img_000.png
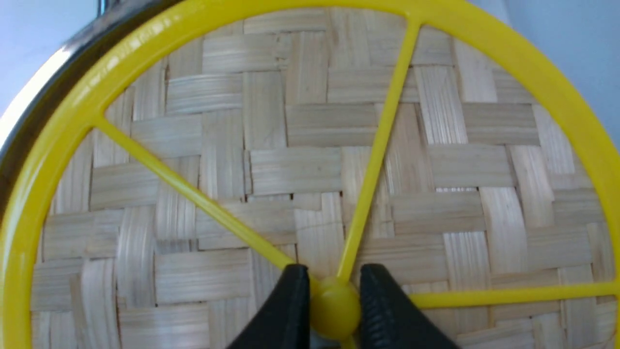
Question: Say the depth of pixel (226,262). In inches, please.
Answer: 4.5

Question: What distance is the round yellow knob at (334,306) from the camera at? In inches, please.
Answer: 4.0

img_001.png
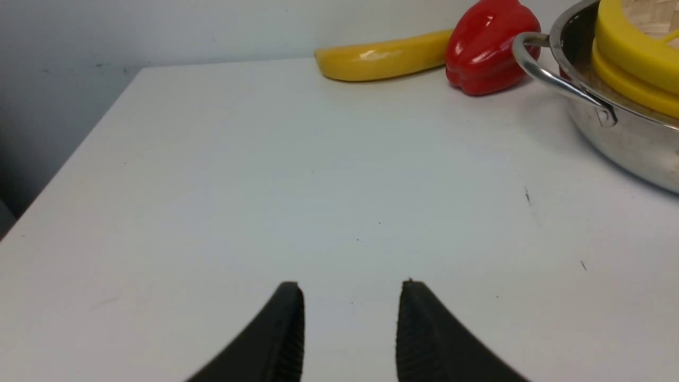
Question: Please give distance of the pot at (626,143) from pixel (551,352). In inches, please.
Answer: 6.0

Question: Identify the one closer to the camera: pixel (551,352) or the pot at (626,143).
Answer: pixel (551,352)

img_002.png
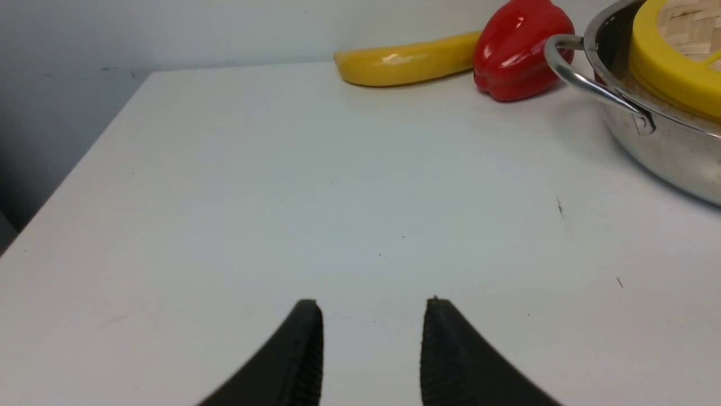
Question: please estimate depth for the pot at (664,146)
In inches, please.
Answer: 12.2

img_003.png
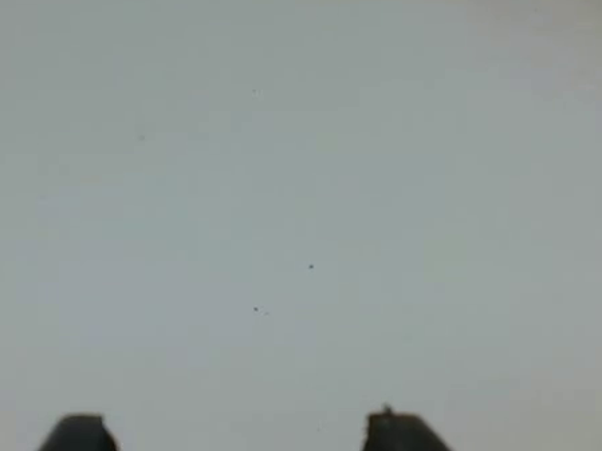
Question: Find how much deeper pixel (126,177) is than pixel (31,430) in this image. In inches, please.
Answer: 2.7

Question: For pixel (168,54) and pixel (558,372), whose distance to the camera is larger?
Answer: pixel (168,54)

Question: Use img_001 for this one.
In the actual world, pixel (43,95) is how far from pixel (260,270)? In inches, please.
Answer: 17.1

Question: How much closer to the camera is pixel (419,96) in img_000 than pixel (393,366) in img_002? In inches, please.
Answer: 5.2

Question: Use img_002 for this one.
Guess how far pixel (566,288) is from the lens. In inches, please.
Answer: 11.2

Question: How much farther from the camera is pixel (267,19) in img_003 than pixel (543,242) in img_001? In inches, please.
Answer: 4.7

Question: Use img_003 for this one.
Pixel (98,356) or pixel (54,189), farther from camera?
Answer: pixel (54,189)

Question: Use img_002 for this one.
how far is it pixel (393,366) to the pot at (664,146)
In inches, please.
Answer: 8.3

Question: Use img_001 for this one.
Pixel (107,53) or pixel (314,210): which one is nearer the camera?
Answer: pixel (314,210)

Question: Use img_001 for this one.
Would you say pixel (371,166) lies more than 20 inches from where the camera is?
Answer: Nope.

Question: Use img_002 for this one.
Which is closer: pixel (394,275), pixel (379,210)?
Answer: pixel (394,275)

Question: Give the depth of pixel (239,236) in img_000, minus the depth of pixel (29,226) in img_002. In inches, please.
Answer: -9.8

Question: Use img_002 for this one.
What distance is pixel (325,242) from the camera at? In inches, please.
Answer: 12.9

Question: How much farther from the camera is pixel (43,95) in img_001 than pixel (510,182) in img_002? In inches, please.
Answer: 8.2

